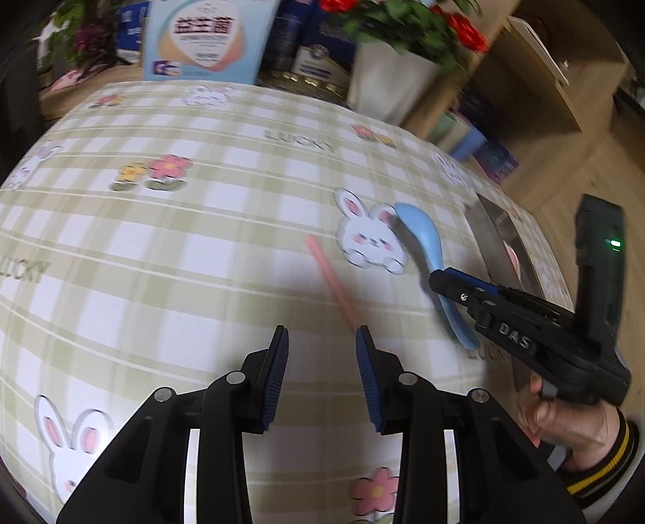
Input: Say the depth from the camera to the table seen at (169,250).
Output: 6.1 in
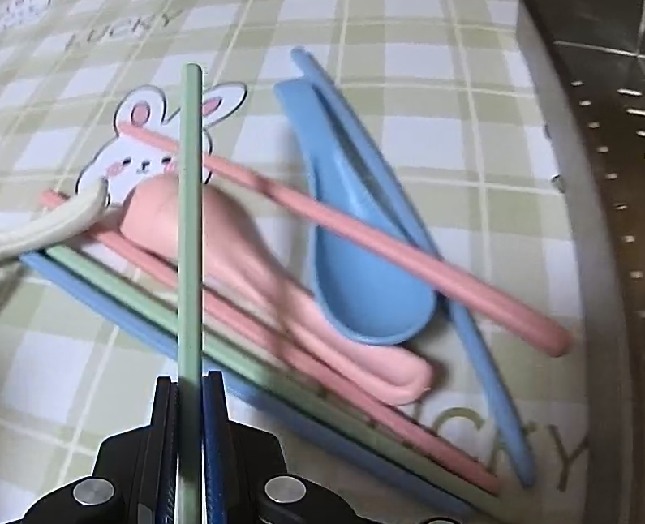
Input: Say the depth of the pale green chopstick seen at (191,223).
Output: 5.1 in
